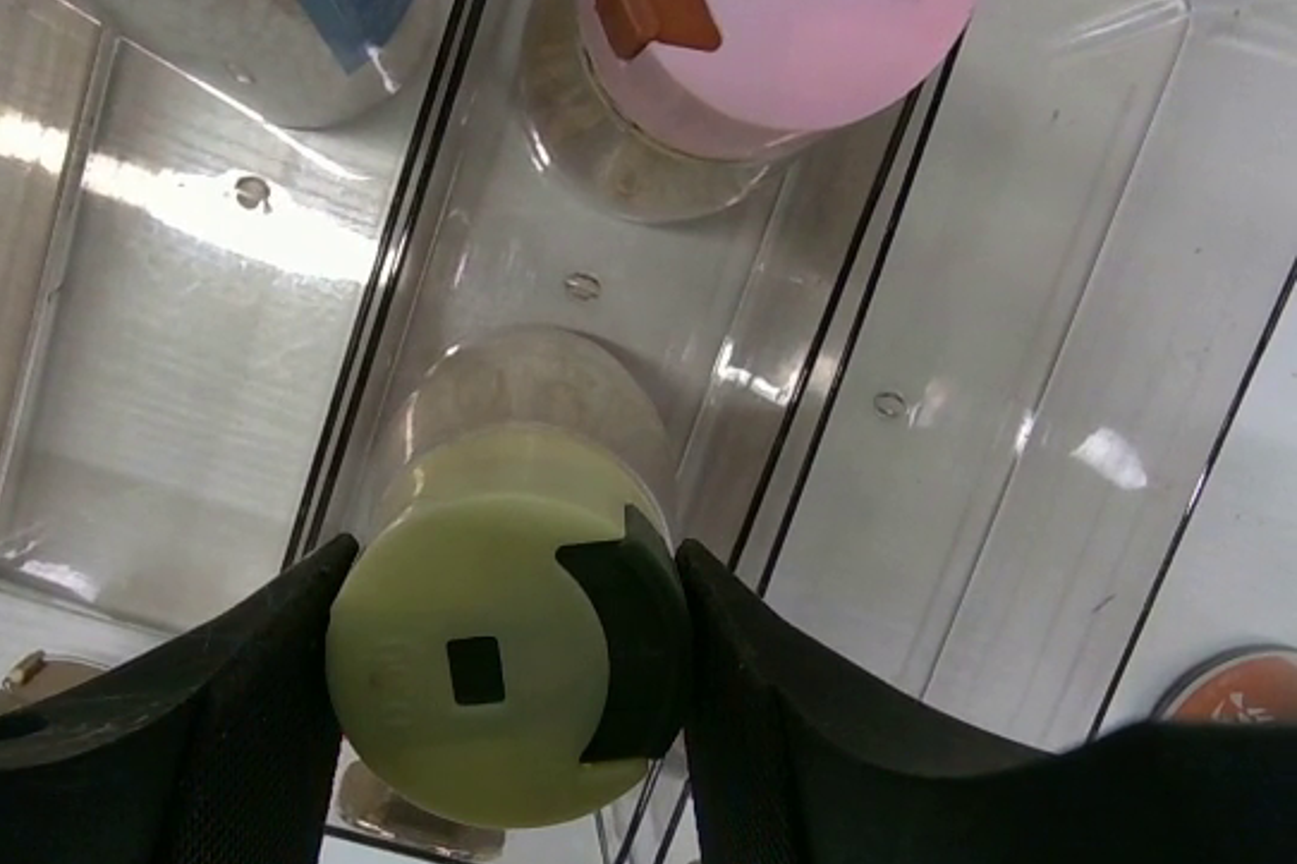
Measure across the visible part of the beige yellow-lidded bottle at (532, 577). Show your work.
Actual span ≈ 4.0 cm
Opposite edges: (350, 577), (676, 577)
Span in pixels = 676 - 350 = 326 px
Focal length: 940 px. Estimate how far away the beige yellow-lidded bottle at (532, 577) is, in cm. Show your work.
Depth = focal length · actual span / span in pixels = 940 · 4.0 / 326 = 11.5 cm
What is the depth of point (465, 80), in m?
0.214
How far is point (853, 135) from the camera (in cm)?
22.1
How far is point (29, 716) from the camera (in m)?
0.080
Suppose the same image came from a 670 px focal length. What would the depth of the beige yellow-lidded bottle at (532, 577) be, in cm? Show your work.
Depth = focal length · actual span / span in pixels = 670 · 4.0 / 326 = 8.2 cm
